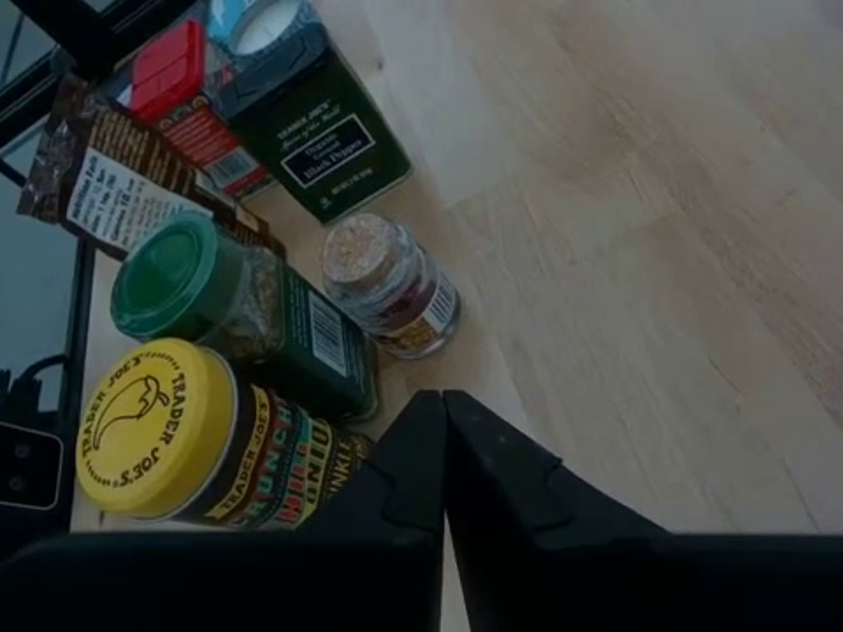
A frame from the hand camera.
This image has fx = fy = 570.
Q1. Would the small jar at pixel (389, 287) go between two walls 0.02 m apart?
A1. no

Q2. How long is the small jar at pixel (389, 287) in actual size in metres? Reply in plain English.
A2. The length of the small jar at pixel (389, 287) is about 0.069 m.

Q3. From where this photo was taken, how far away is the green-lidded jar at pixel (209, 290) in metres? Reply in plain English.
A3. Along the camera's viewing axis, the green-lidded jar at pixel (209, 290) is 0.173 m out.

